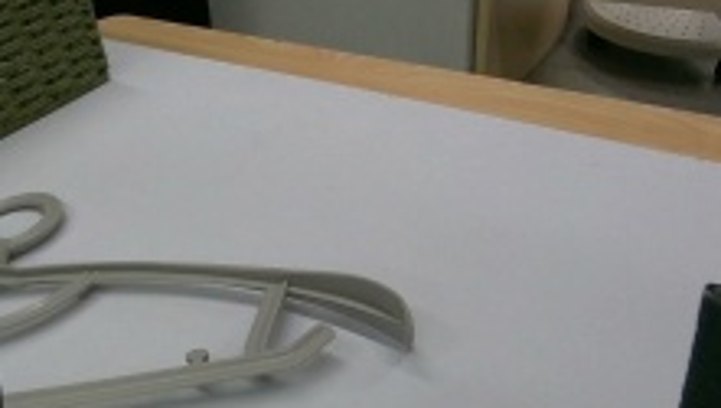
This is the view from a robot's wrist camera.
which one is more distant the spot at pixel 566,376 or the spot at pixel 487,190

The spot at pixel 487,190.

which one is more distant the spot at pixel 699,34 or the spot at pixel 125,269

The spot at pixel 699,34.

which one is more distant the spot at pixel 641,164 or the spot at pixel 543,337

The spot at pixel 641,164.

Can you measure the spot at pixel 487,190 to the spot at pixel 138,181?

About 0.213m.

What's the z-distance of the spot at pixel 138,181 from the camera?

About 0.439m.

